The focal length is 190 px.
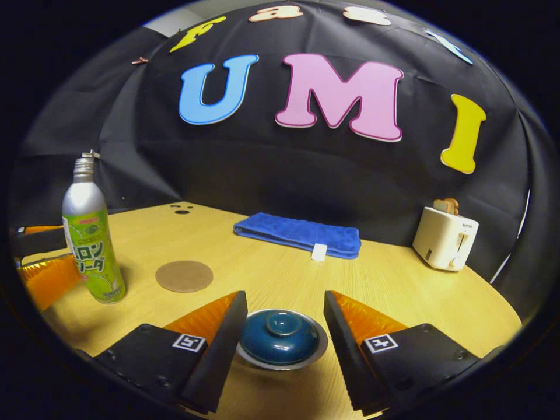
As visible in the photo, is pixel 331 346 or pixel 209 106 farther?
pixel 209 106

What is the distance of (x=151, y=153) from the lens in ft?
2.381

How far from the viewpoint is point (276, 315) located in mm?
131

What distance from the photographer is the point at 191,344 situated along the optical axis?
0.185ft

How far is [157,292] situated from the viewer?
205 mm

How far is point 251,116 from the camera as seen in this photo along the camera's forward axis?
0.558 metres

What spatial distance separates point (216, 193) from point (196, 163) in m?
0.166

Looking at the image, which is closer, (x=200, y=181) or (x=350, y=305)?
(x=350, y=305)

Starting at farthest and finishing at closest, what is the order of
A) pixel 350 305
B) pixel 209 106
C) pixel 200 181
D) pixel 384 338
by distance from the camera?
pixel 200 181, pixel 209 106, pixel 350 305, pixel 384 338

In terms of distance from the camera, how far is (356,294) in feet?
0.903

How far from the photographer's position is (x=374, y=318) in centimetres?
8.5

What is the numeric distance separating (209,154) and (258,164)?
0.699 feet

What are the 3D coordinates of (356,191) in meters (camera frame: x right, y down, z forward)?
(0.245, -0.070, 0.560)

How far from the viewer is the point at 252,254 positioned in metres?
0.407

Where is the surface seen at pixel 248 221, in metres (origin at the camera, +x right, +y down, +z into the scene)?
(-0.099, 0.043, 0.585)

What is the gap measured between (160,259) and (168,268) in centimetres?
4.7

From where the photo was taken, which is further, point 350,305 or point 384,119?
point 384,119

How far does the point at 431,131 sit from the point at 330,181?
0.401 meters

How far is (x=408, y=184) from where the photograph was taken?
49.1 cm

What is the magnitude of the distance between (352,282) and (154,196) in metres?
0.885

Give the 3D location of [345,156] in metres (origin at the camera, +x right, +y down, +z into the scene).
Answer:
(0.198, -0.188, 0.529)

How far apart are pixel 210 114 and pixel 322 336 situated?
2.468ft

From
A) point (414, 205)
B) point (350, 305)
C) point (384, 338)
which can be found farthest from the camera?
point (414, 205)
